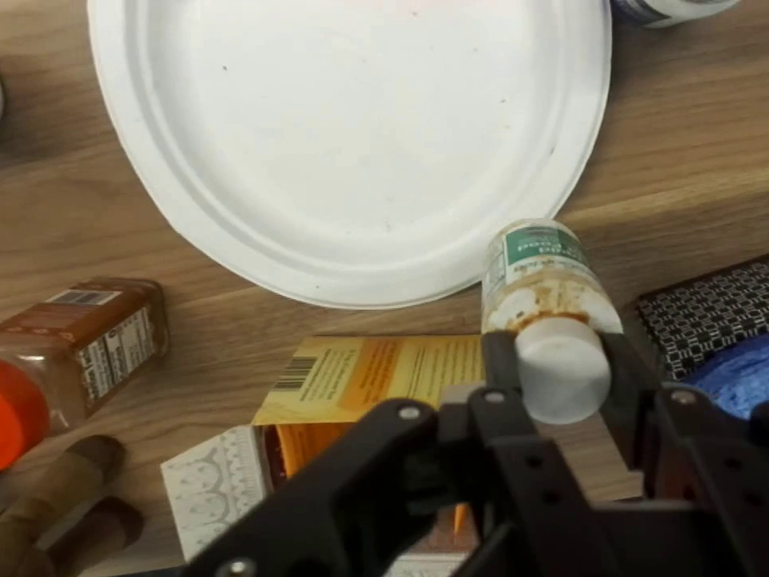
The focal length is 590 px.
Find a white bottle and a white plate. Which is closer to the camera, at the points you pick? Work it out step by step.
White bottle: at (545, 297), depth: about 17.0 cm
White plate: at (348, 131), depth: about 27.5 cm
Depths: 17.0 < 27.5
Closer: white bottle
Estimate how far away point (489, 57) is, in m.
0.26
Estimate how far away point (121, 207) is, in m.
0.30
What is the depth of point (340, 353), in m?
0.29
